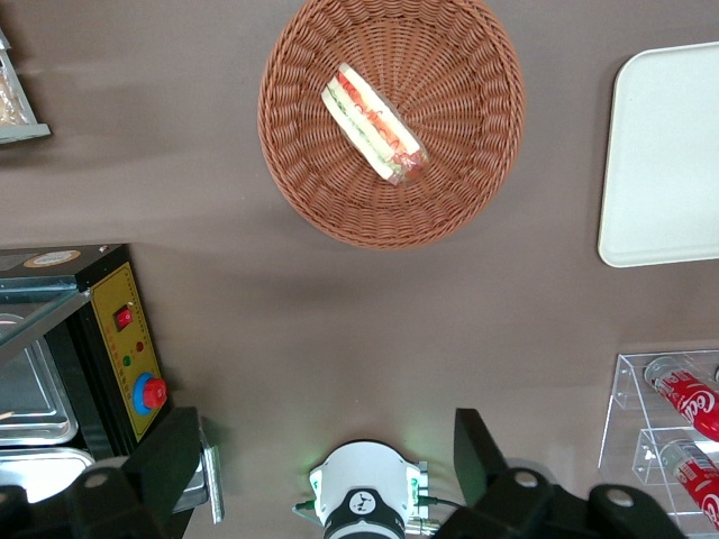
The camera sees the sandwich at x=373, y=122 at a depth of 0.445m.
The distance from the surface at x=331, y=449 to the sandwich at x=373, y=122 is 0.543m.
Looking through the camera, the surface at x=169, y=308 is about 0.639m away.
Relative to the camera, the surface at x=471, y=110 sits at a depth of 0.515m.
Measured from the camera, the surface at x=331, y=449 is 0.738m away.
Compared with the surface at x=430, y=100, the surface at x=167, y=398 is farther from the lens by 0.189m.
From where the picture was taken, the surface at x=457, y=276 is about 0.612m away.
